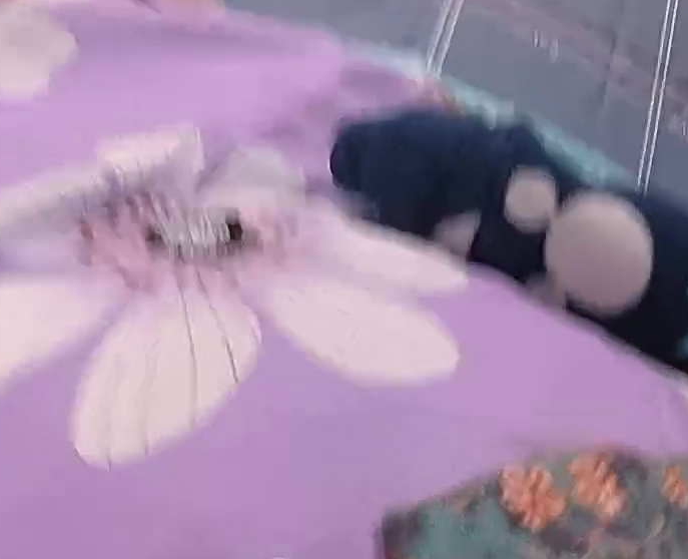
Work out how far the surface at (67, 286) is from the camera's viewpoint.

about 20.9 cm

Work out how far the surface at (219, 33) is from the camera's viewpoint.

about 43.5 cm

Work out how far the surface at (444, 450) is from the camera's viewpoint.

about 17.6 cm

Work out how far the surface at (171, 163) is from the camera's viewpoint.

about 29.7 cm

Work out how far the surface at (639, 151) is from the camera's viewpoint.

about 75.0 cm

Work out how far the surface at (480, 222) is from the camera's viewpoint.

about 33.0 cm

